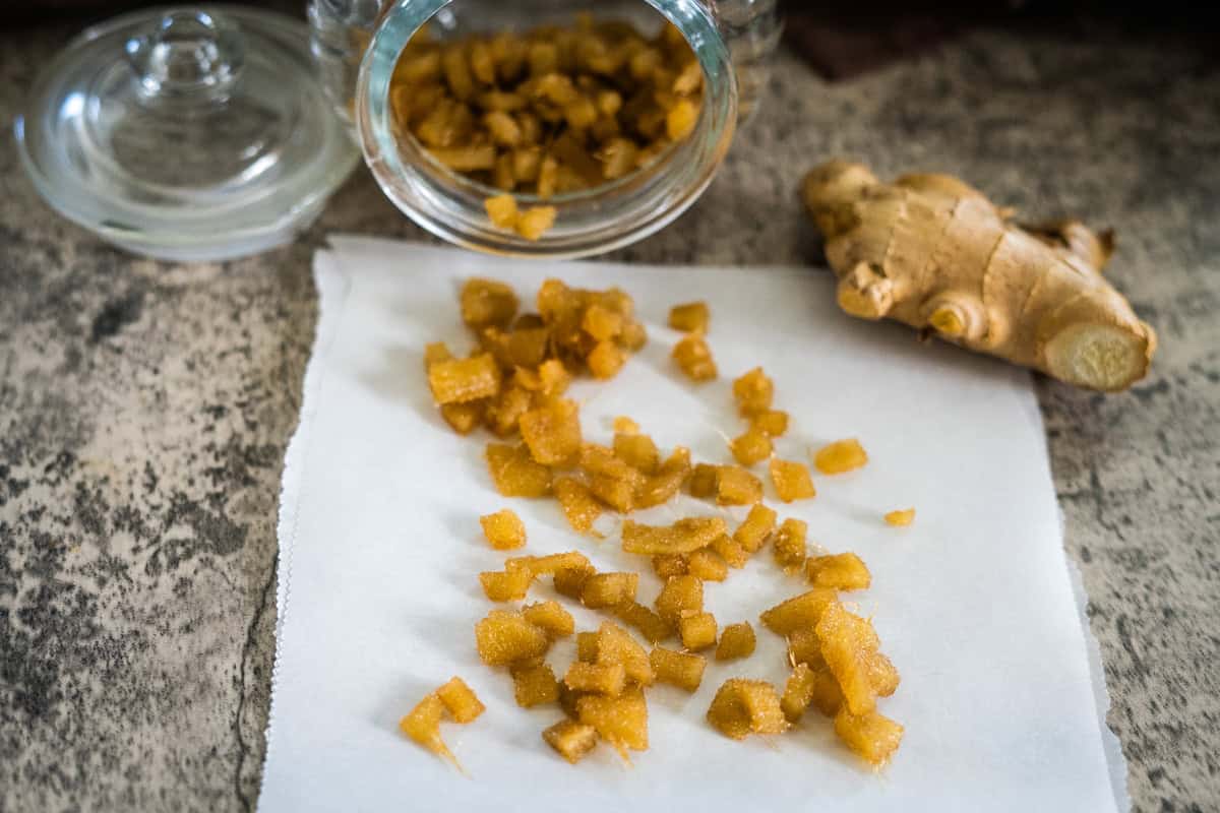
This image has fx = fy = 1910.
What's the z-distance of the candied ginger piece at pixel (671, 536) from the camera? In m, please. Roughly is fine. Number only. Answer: 0.50
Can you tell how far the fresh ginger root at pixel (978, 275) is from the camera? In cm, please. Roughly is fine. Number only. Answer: 53
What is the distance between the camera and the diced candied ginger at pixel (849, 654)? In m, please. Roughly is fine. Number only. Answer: 0.47
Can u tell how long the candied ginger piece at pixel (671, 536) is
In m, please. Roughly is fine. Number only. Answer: 0.03
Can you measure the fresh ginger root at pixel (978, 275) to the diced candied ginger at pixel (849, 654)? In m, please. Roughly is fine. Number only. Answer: 0.13
